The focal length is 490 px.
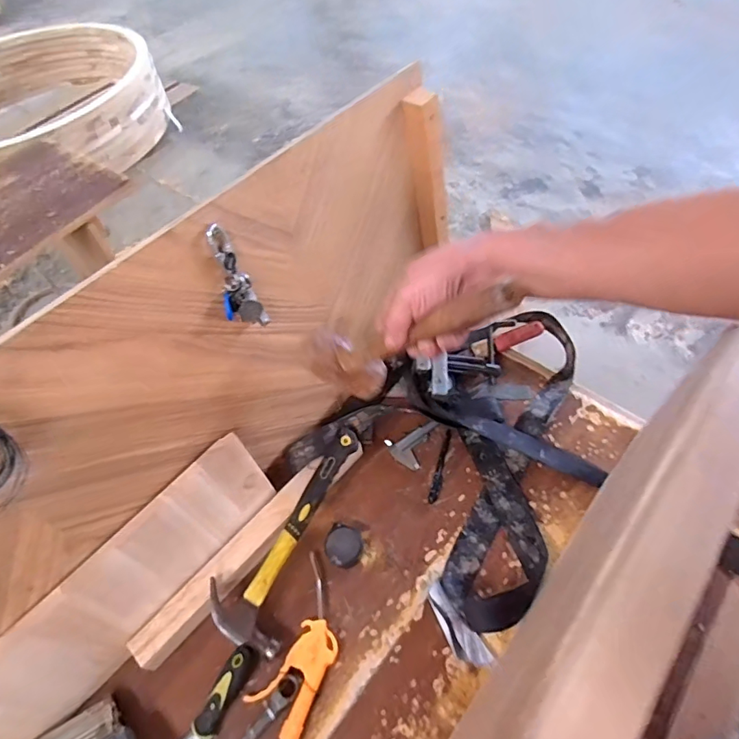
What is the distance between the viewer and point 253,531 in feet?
2.41

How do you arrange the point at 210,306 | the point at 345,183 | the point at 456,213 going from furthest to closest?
the point at 456,213, the point at 345,183, the point at 210,306

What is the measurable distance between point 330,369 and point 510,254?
0.28 metres

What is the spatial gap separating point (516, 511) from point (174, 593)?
0.51 m

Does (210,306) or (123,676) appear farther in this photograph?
(123,676)

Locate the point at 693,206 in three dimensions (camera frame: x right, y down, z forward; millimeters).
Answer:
(200, -101, 301)

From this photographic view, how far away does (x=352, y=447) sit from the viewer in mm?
777

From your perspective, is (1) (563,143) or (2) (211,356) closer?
(2) (211,356)

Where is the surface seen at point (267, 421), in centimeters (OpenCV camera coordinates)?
(-15.5, 7.9, 73.6)

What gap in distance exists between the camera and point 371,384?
0.62m

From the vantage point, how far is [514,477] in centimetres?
77.7

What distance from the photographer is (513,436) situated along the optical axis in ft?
2.62

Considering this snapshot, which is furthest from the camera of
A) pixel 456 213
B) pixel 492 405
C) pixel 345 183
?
pixel 456 213

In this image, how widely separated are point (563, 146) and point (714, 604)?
231.8cm

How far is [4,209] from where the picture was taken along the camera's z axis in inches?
50.46

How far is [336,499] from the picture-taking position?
0.79 meters

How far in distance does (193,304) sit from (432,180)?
1.322 feet

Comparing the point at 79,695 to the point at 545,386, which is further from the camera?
the point at 545,386

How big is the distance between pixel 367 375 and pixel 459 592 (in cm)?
33.7

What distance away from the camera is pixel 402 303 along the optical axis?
433mm

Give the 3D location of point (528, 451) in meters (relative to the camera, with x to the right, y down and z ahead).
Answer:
(0.256, 0.132, 0.783)

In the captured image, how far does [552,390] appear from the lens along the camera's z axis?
0.85 metres

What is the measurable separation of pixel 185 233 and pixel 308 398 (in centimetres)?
35.4
